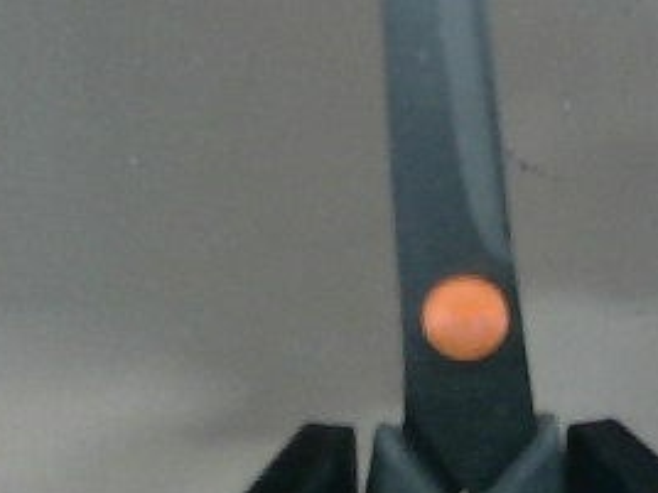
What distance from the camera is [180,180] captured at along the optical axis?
22.2 centimetres

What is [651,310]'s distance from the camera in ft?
0.735

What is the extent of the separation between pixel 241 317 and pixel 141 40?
2.25 inches

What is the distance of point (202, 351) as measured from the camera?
0.231 m

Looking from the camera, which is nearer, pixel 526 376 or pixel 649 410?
pixel 526 376

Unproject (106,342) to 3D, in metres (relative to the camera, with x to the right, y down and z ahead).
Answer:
(-0.044, 0.019, 0.231)

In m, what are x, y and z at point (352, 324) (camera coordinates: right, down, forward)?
(0.005, 0.015, 0.228)

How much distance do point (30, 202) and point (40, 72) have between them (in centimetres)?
2.5

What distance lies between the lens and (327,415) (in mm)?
233

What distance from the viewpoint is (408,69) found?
140 millimetres

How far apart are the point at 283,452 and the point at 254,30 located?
10.0 centimetres

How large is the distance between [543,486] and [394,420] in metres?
0.095

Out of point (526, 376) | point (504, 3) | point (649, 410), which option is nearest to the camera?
point (526, 376)

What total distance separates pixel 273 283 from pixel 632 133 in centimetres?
7.5

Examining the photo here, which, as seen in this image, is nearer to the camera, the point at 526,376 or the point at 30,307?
the point at 526,376

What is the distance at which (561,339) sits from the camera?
226mm

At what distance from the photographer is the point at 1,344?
0.763 ft

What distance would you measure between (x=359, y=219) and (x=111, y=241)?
48mm

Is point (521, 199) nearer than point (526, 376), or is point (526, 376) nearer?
point (526, 376)

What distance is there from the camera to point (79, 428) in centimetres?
23.7

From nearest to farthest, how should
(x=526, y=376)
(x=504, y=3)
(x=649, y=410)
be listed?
(x=526, y=376), (x=504, y=3), (x=649, y=410)

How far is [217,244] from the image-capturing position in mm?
225

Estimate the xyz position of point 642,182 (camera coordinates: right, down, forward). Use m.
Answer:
(0.060, -0.012, 0.217)
